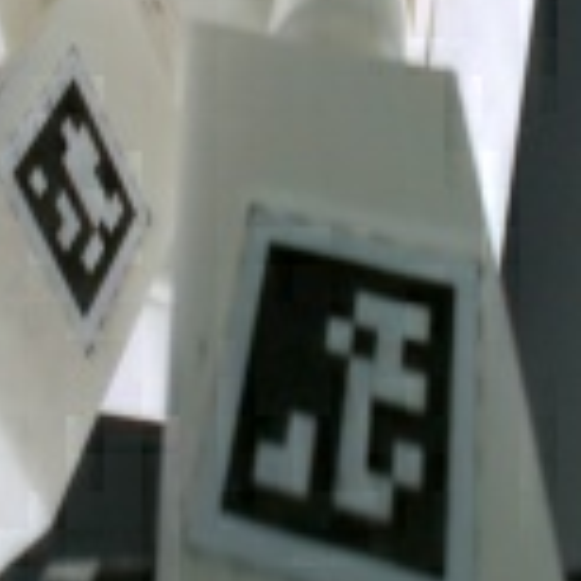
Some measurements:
What is the depth value of pixel <63, 281>? I need it in centimeters. Digits only. 13.6
Checking: how far is pixel <507, 186> from my camera right now? I need it in centimeters. Digits only. 17.5
Distance of pixel <469, 101> from the lens? I need it in centimeters. Digits only. 16.5
Tell me the distance from the viewpoint to pixel <25, 120>. I need it in centimeters. Digits only. 13.8
